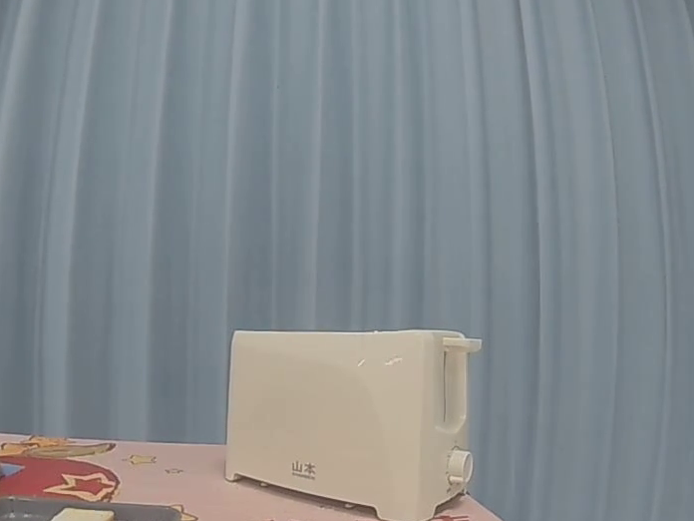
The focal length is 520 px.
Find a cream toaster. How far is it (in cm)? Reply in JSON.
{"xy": [335, 416], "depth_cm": 45.2}
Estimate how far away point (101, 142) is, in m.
1.224
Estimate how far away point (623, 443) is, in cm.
125.9
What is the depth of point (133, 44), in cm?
123.6
